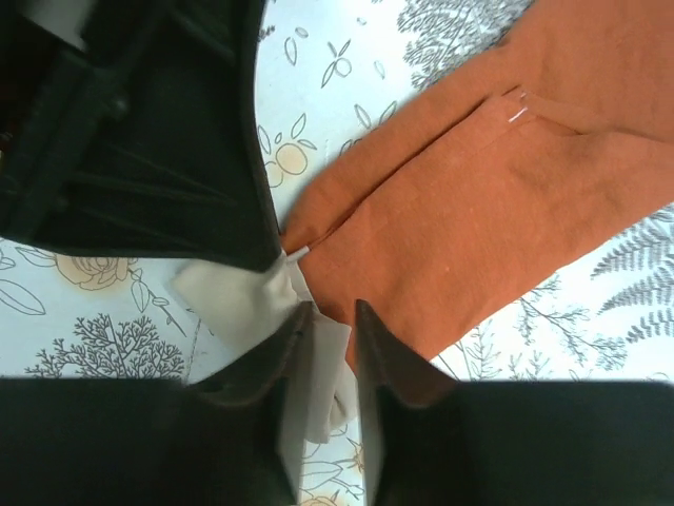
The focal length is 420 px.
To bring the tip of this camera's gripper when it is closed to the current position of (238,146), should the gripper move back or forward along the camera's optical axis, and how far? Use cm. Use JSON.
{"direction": "back", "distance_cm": 4.4}

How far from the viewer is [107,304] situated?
0.155 meters

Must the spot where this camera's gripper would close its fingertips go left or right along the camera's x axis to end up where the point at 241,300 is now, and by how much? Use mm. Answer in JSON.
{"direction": "left", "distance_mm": 35}

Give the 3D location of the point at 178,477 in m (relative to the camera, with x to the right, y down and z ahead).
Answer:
(-0.016, 0.021, 0.040)

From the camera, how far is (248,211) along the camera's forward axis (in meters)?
0.125

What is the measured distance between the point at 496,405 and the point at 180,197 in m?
0.098

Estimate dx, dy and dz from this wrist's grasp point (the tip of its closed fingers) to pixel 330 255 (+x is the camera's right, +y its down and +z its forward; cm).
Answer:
(-0.1, -2.0, 1.0)

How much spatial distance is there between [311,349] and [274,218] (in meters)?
0.052

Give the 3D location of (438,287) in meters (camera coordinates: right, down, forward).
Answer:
(0.040, 0.012, 0.166)

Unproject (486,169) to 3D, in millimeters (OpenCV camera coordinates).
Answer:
(61, -36, 168)

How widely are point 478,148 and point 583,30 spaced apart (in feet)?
0.230

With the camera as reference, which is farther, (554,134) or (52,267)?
(554,134)

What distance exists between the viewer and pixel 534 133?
17.5 cm

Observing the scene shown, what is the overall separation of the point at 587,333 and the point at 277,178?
0.161m

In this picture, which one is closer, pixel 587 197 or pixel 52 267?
pixel 52 267

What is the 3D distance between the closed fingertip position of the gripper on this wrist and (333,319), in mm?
15

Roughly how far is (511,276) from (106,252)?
0.148m

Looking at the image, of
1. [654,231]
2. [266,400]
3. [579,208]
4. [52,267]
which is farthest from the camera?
[654,231]

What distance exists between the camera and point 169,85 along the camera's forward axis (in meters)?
0.087

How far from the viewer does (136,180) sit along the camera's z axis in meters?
0.100

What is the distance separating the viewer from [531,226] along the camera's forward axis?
17.1cm

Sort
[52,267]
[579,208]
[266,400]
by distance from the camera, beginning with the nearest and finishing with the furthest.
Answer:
[266,400] < [52,267] < [579,208]

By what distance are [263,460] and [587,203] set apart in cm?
17.2

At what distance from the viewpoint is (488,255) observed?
168 millimetres

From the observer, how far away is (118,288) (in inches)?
6.12

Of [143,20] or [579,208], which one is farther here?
[579,208]

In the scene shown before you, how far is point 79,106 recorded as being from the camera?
0.074 meters
